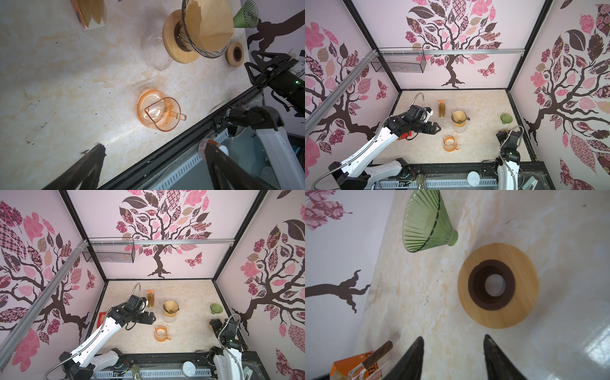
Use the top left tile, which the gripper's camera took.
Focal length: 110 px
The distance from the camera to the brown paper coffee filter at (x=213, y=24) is 19.4 cm.
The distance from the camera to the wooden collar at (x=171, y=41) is 20.5 cm.
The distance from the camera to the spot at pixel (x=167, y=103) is 33.6 cm.
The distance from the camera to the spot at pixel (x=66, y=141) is 23.8 cm.
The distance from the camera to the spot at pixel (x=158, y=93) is 32.4 cm.
